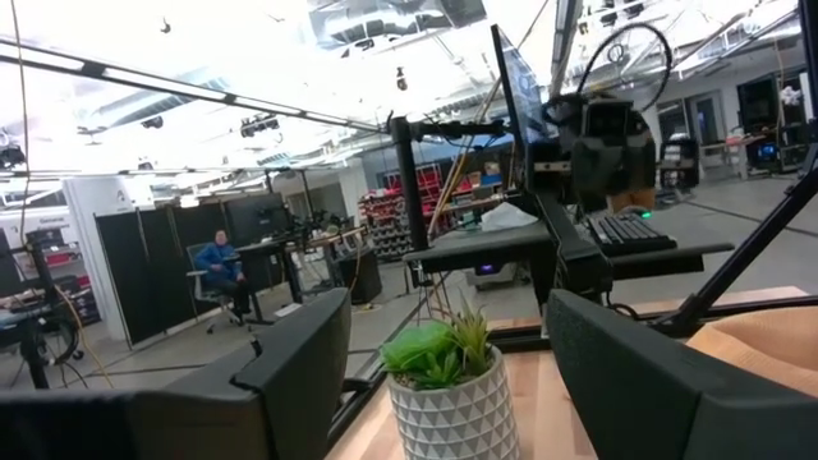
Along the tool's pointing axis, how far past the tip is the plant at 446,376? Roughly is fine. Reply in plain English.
To be level with the plant at 446,376, the gripper must still advance 27 centimeters.
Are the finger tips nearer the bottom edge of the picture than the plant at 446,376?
No.
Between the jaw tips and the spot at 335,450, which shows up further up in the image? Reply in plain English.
In the image, the jaw tips appear further up.
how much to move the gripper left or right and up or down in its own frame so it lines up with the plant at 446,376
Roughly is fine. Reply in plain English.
The in-plane displacement from the gripper axis to the plant at 446,376 amounts to 3 centimeters right and 24 centimeters down.
